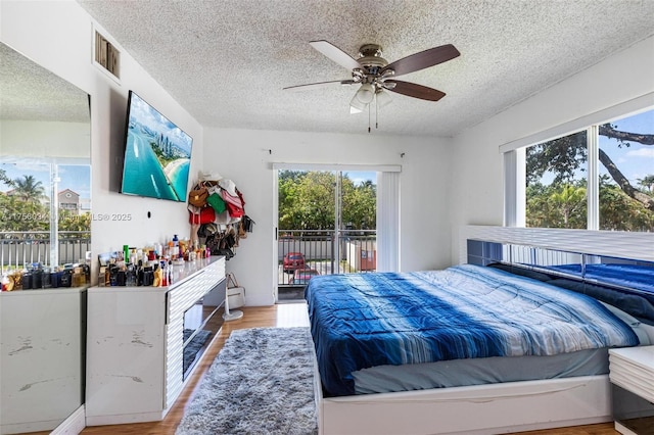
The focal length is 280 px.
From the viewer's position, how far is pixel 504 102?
306cm

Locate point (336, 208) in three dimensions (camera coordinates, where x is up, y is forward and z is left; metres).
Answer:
(0.14, 4.50, -0.15)

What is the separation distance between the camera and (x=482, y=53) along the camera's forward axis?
2148mm

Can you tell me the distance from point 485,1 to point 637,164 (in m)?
1.63

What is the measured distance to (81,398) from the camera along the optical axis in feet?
5.59

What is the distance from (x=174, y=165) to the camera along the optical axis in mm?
2732

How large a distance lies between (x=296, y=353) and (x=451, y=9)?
281cm

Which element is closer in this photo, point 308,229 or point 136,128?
point 136,128

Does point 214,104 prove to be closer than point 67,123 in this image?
No

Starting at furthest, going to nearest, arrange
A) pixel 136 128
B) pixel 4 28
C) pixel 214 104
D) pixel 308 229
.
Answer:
1. pixel 308 229
2. pixel 214 104
3. pixel 136 128
4. pixel 4 28

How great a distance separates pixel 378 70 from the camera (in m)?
1.95

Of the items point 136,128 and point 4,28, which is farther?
point 136,128

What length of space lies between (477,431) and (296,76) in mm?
2840

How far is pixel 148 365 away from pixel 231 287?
2165 mm

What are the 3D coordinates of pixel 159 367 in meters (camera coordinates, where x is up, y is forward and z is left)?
(-0.93, 1.77, 1.04)

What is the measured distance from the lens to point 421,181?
14.4 feet

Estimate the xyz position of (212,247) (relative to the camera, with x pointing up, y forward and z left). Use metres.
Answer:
(-0.38, 3.60, 1.46)

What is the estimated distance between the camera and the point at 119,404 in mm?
1734

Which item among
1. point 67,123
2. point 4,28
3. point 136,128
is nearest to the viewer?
point 4,28

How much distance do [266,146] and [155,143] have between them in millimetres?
1877

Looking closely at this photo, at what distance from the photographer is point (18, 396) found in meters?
1.35

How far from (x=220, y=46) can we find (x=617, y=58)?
9.61 feet

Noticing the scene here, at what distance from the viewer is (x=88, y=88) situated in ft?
5.85
